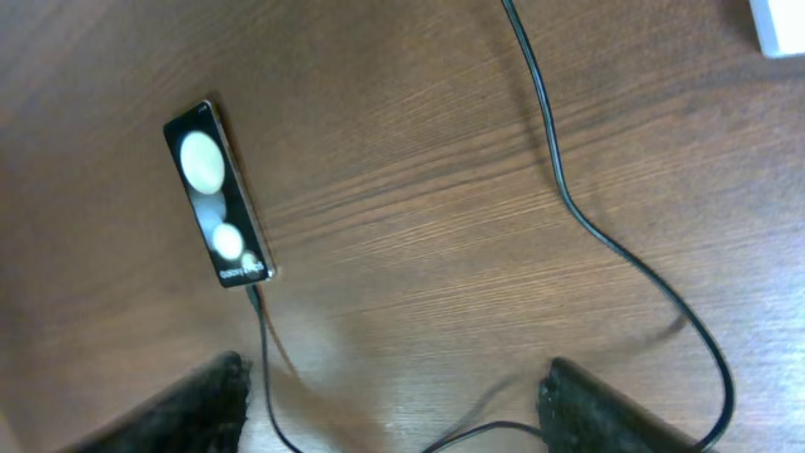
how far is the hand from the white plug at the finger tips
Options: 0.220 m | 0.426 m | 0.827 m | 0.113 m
0.220 m
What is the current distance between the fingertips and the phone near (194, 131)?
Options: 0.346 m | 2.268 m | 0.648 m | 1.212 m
0.346 m
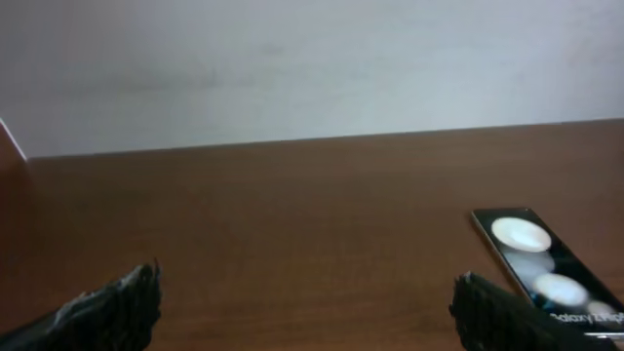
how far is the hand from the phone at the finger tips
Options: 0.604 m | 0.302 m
0.302 m
